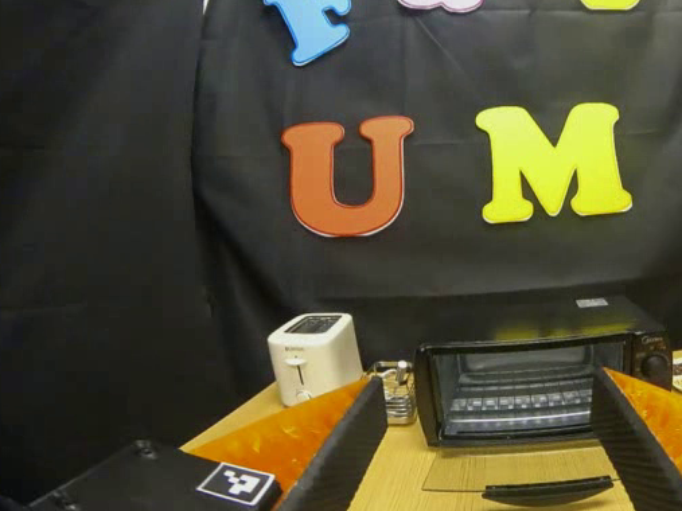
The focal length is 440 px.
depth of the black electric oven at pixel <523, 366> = 670mm
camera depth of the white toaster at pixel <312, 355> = 678mm
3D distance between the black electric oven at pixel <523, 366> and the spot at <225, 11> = 1172mm
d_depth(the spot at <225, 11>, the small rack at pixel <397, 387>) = 290mm
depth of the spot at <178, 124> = 926mm
